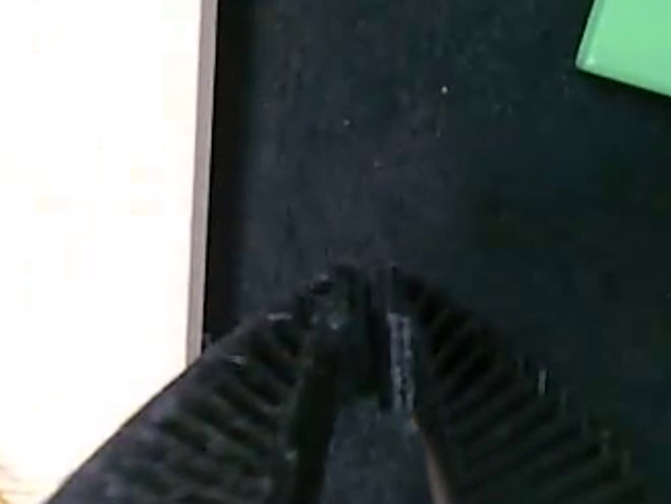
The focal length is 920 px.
[request] Quick one: depth of the point at (432, 291) (mm)? A rough figure will do.
[reply] about 125 mm
[request] What distance separates the point at (328, 354) from the camera (mm)? A rough figure will do.
[reply] about 114 mm
[request] From the camera, how far is the point at (255, 289) (mm)? A rough figure will do.
[reply] about 150 mm
[request] What depth would a depth sensor at the camera report for the point at (497, 446) (mm)? A rough figure will do.
[reply] about 97 mm
[request] Nearer to camera: the point at (169, 407), or the point at (602, 88)?
[reply] the point at (169, 407)
